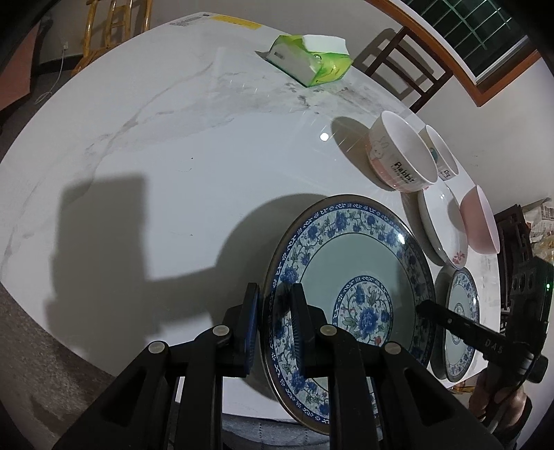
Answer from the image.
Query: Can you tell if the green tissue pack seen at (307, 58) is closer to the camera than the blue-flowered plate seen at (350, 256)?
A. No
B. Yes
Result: A
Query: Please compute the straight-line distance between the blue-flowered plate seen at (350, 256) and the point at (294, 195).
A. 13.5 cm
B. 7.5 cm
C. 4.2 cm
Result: B
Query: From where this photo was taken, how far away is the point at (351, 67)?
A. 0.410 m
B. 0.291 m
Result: A
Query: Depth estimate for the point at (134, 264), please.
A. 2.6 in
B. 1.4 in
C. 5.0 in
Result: C
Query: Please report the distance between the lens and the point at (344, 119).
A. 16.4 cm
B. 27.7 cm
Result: B
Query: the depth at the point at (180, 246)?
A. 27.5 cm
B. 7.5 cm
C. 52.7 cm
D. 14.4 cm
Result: D
